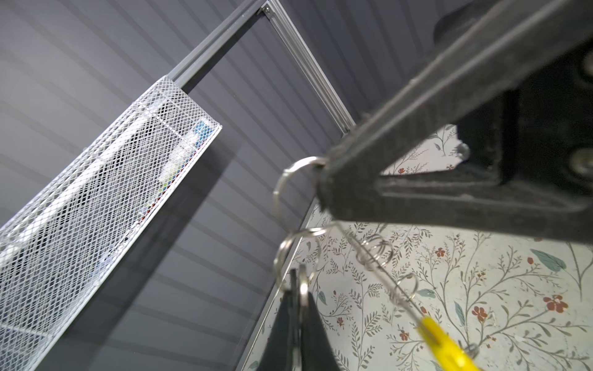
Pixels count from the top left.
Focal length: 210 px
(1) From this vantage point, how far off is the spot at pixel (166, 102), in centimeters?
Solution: 33.3 cm
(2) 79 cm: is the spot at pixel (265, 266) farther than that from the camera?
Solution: No
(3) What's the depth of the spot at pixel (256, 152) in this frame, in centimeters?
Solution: 55.4 cm
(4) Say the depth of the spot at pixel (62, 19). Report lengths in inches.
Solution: 13.0 in
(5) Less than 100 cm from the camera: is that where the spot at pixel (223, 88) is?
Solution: Yes
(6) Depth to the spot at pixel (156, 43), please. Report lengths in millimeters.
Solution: 409 mm
